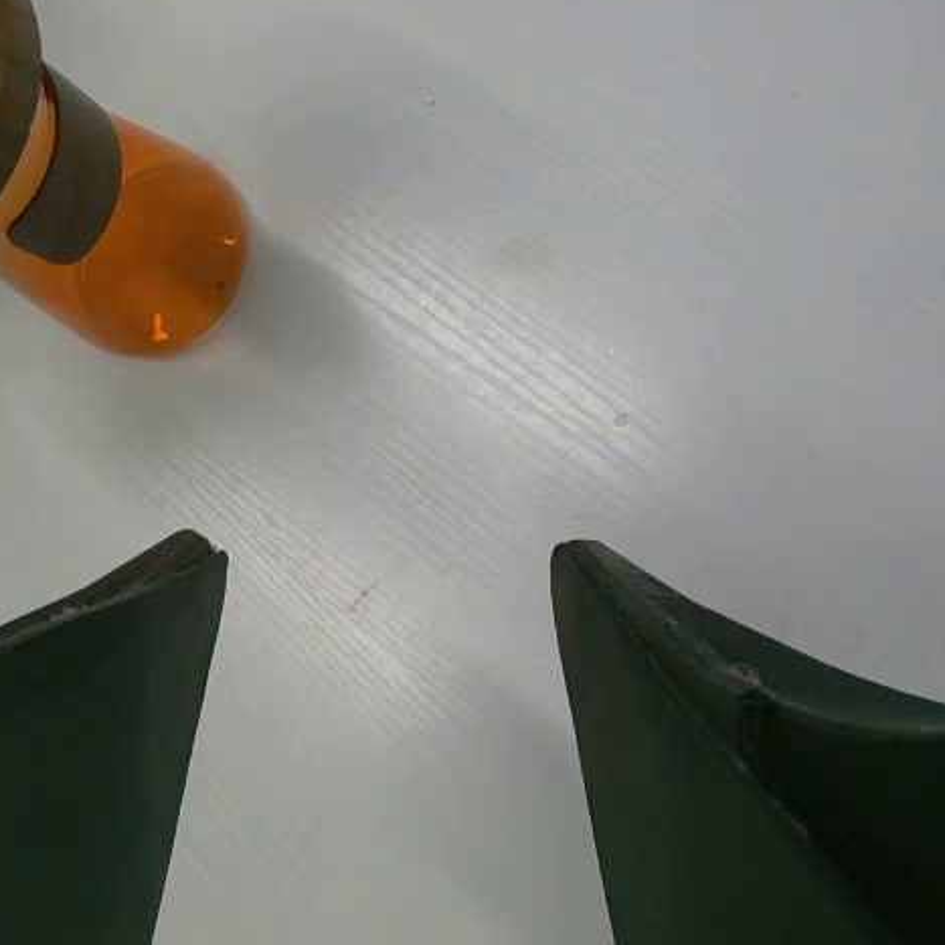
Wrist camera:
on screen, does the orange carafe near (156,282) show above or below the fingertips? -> above
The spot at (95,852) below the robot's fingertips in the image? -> yes
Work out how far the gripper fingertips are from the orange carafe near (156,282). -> 18.2 centimeters
